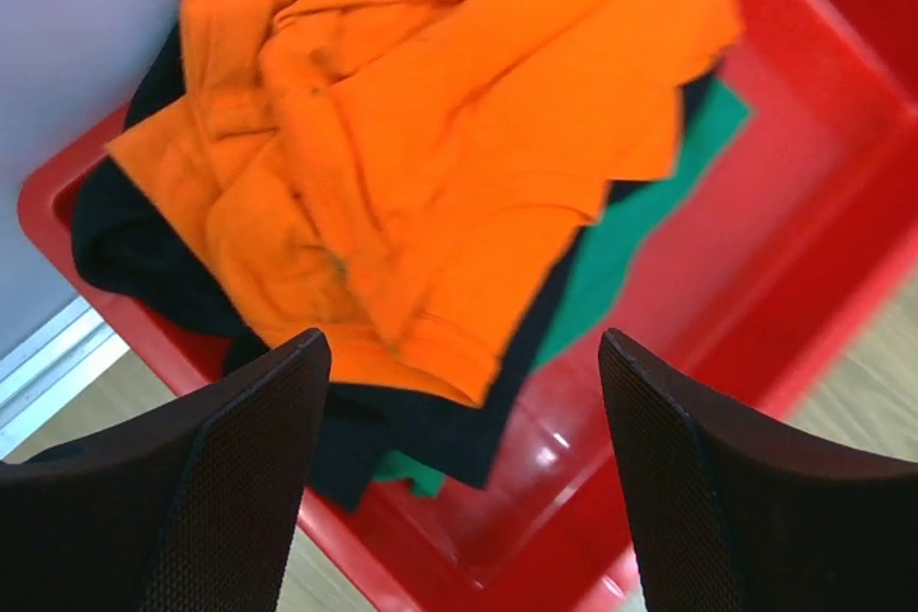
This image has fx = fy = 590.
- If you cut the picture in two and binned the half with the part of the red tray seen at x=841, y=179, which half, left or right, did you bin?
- Right
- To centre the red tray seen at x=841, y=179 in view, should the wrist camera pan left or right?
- Right
